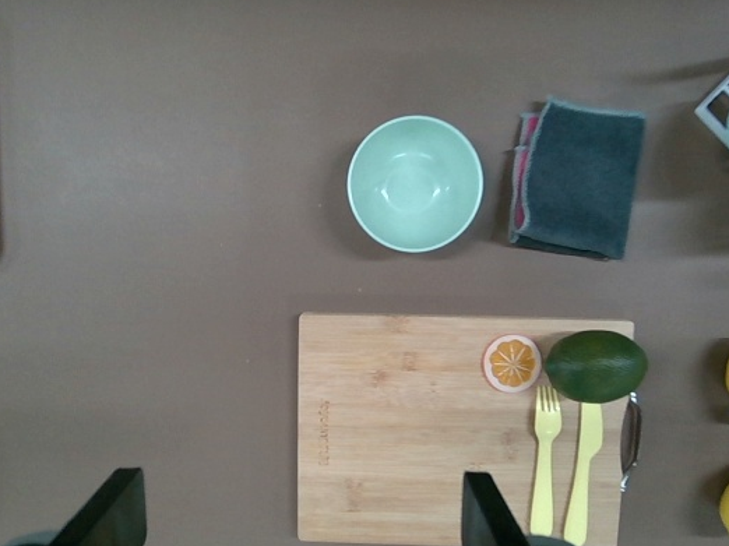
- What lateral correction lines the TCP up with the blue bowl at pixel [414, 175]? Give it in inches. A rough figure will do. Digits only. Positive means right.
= 3
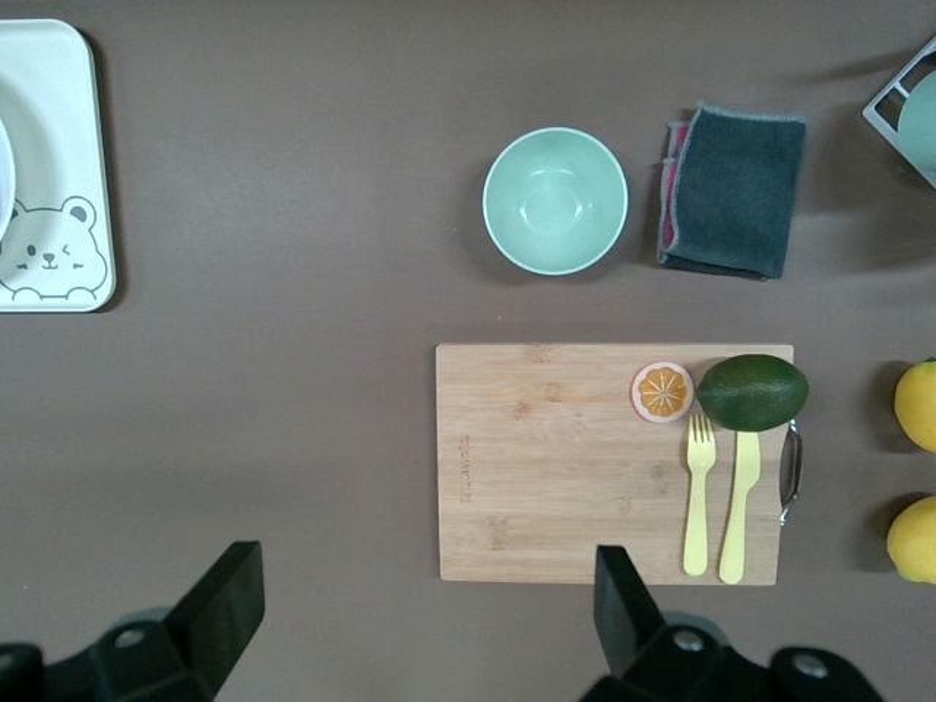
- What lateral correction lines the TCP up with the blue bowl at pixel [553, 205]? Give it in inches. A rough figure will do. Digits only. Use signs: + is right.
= 3
